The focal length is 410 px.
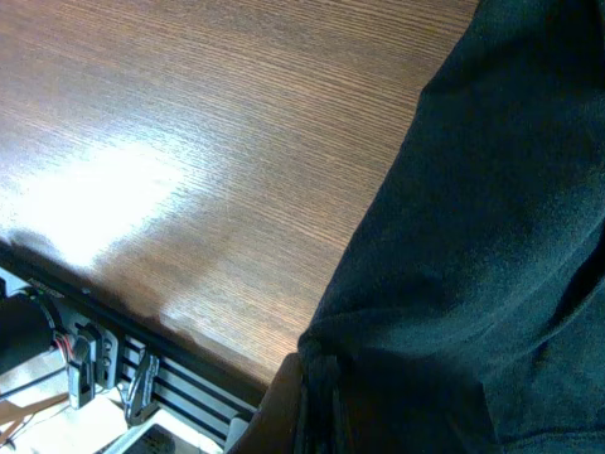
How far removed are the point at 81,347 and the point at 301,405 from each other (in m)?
0.376

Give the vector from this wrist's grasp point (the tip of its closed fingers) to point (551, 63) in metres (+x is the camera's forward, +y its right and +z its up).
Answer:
(0.089, 0.112, 0.110)

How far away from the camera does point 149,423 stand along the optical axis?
39.3cm

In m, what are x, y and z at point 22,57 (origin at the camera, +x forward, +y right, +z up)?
(0.370, -0.250, 0.151)

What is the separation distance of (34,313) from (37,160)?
144 mm

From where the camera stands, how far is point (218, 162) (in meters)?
0.312

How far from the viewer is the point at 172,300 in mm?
370

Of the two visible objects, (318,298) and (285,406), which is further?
(318,298)

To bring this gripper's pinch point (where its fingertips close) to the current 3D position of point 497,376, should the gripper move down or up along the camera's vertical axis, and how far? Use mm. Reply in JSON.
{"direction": "down", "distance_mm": 52}

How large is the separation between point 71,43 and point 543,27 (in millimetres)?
348

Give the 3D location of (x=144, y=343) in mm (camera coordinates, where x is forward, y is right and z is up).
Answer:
(372, -142, -105)

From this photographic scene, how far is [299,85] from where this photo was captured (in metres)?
0.270

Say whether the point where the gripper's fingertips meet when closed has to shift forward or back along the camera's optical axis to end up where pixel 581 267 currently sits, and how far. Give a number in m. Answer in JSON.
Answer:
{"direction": "forward", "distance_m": 0.116}

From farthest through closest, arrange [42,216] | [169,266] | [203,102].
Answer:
1. [42,216]
2. [169,266]
3. [203,102]

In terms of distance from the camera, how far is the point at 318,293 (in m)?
0.305

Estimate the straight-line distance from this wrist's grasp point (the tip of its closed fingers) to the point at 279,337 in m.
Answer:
0.243

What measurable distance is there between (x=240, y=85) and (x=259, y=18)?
45 millimetres

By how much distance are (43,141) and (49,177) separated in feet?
0.108

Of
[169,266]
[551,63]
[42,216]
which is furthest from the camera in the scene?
[42,216]

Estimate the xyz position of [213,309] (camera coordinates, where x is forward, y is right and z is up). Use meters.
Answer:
(0.353, -0.075, -0.070)

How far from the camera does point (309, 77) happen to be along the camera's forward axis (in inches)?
10.48

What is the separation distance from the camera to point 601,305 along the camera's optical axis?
224mm

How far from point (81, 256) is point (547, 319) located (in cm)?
39.9

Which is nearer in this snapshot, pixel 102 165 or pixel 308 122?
pixel 308 122

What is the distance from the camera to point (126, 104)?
1.098ft

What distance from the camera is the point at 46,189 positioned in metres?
0.403
